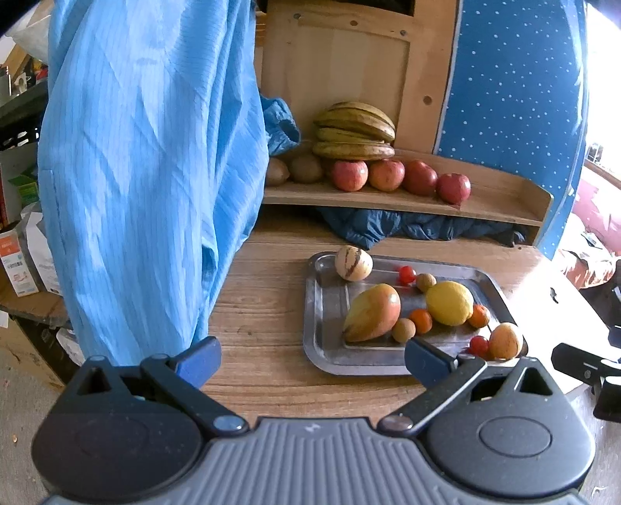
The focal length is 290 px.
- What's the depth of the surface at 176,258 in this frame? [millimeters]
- 215 millimeters or so.
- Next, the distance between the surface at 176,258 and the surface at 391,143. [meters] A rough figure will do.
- The distance is about 0.46 meters.
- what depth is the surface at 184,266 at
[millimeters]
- It's roughly 222 millimeters from the lens.
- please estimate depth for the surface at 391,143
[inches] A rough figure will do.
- Depth: 20 inches.
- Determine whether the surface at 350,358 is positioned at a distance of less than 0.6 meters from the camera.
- Yep.
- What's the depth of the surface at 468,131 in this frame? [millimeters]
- 483 millimeters.
